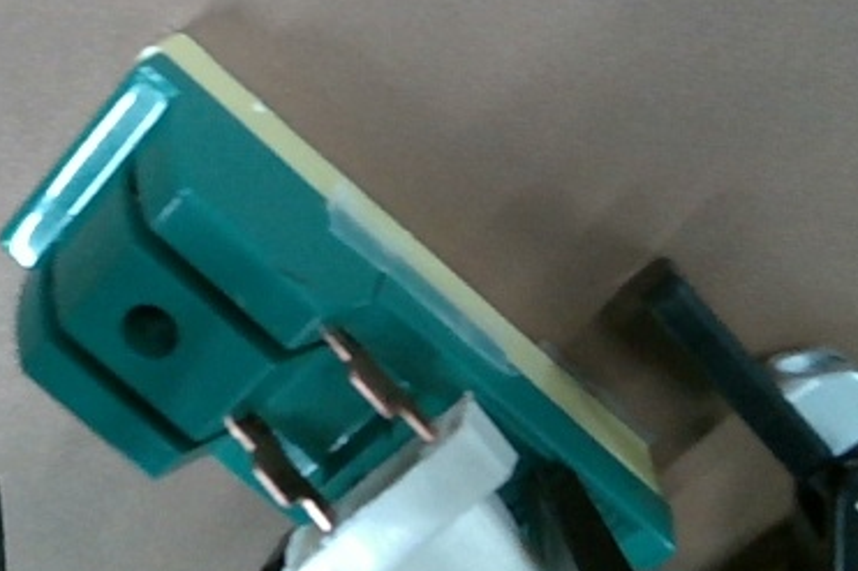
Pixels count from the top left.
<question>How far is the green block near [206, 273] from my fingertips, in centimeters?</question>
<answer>It's 5.9 centimeters.</answer>
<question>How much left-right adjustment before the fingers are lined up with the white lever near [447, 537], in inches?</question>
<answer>Looks like 1.1 inches right.</answer>
